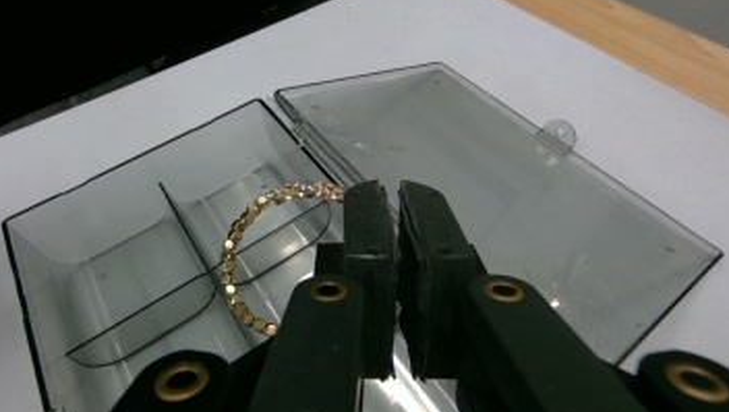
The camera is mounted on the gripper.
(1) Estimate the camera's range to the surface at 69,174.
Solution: 25.5 cm
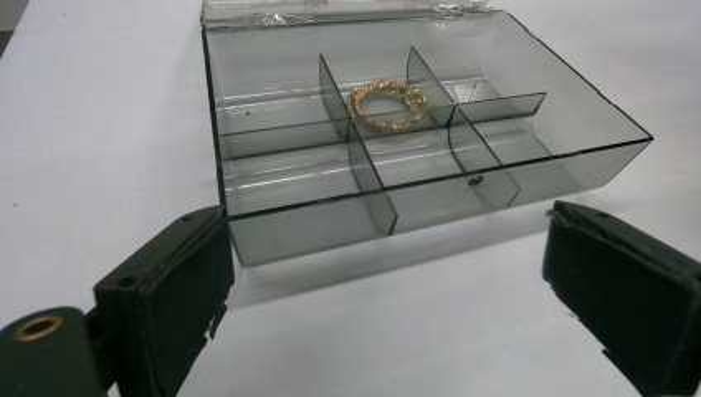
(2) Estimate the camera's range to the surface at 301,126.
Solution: 17.1 cm
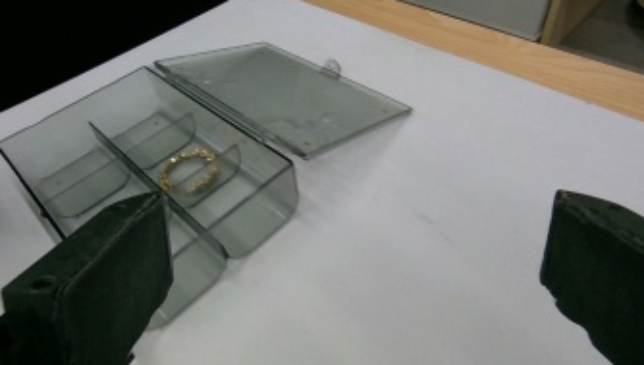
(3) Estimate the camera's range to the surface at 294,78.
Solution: 38.5 cm
